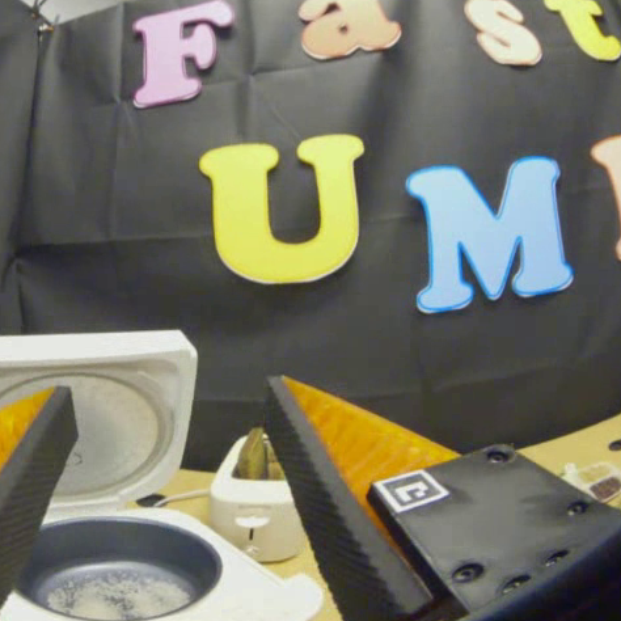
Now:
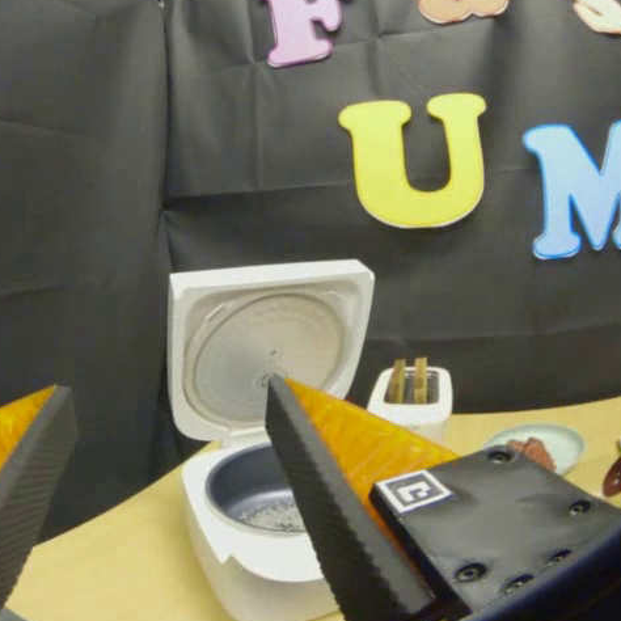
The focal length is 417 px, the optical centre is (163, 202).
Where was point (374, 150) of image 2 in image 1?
[235, 198]
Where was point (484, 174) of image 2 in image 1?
[358, 224]
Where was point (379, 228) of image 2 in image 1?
[239, 284]
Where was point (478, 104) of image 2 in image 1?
[356, 146]
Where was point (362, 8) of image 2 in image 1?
[239, 44]
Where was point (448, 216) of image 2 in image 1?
[317, 271]
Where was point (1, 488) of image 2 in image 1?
on the gripper
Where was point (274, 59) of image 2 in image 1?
[140, 99]
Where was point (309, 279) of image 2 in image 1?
[108, 358]
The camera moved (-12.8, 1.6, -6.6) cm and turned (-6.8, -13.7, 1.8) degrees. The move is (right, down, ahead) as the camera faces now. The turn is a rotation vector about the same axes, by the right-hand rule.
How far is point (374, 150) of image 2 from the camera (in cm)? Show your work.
In image 1: (235, 198)
Lens distortion: too large to triangulate
Depth by eye ~ 83.0 cm
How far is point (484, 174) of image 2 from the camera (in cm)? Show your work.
In image 1: (358, 224)
Lens distortion: too large to triangulate
Depth by eye ~ 67.3 cm
